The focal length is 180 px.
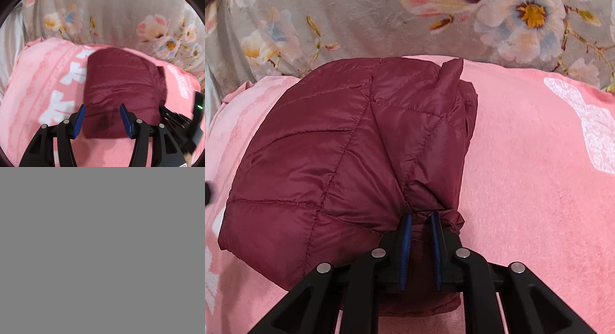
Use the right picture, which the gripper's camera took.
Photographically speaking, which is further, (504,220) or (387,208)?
(504,220)

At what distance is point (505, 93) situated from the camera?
0.774ft

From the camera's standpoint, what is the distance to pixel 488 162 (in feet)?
0.574

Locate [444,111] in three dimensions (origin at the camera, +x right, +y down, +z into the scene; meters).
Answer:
(0.024, -0.040, 0.124)

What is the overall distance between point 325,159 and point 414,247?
0.078 metres

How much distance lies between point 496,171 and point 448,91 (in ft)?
0.304

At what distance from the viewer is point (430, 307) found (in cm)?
8.4

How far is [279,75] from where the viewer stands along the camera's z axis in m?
0.403

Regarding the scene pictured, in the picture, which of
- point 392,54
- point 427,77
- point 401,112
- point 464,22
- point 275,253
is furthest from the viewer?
point 392,54

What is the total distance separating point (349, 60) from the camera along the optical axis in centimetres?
20.7

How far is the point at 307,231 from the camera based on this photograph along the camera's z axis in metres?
0.087

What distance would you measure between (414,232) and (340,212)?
0.046m

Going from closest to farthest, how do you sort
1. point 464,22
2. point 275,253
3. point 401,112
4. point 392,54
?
point 275,253
point 401,112
point 464,22
point 392,54

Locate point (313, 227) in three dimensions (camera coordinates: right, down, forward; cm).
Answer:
(-5.5, 3.4, 8.8)

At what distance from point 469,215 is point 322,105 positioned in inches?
6.32

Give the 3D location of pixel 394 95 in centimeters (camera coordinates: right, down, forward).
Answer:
(-1.3, -5.7, 13.8)

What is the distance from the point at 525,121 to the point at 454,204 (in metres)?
0.169

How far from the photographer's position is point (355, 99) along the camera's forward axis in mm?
140

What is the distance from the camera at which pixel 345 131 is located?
0.121 metres

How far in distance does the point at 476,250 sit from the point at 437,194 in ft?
0.194

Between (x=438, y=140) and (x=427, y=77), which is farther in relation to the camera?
(x=427, y=77)

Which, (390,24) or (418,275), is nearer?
(418,275)

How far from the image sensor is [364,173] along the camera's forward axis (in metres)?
0.106
